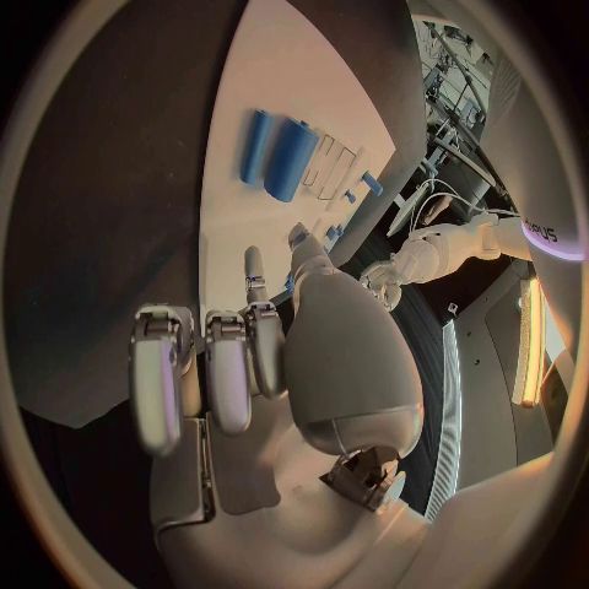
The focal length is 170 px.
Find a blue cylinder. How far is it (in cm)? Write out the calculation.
Location: (295, 146)
Edges: (274, 197), (304, 123)
Size in the image = sqrt((304 - 274)**2 + (197 - 123)**2) = 80 px
Physical size ~ 6.2 cm
Distance = focal length * physical size / size in the image = 170 * 6.2 / 80 = 13.2 cm
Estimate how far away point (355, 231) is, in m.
0.55
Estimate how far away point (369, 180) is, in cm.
26.0
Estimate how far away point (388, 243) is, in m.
2.09
